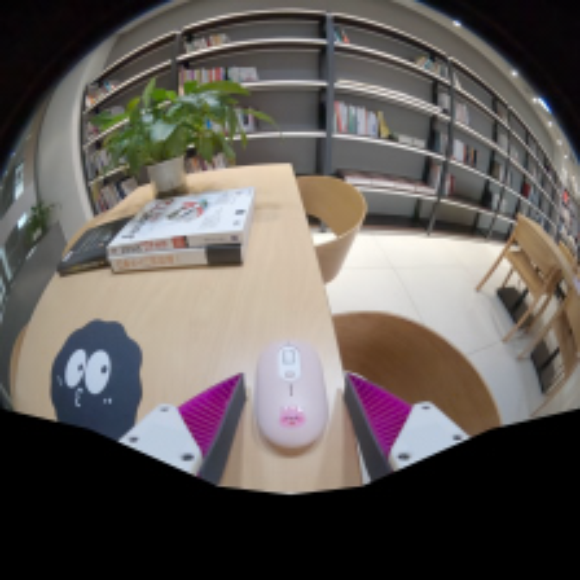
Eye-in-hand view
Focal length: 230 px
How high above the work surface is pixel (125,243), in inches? about 2.0 in
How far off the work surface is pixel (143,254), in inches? about 1.1 in
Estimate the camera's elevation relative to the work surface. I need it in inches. about 8.1 in
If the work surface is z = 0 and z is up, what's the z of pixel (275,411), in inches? about 1.4 in
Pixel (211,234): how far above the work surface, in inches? about 1.9 in
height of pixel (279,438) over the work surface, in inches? about 1.2 in
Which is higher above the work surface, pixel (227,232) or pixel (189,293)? pixel (227,232)
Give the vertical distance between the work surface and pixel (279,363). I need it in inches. about 1.2 in
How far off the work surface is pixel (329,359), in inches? about 0.0 in
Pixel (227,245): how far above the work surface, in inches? about 1.3 in
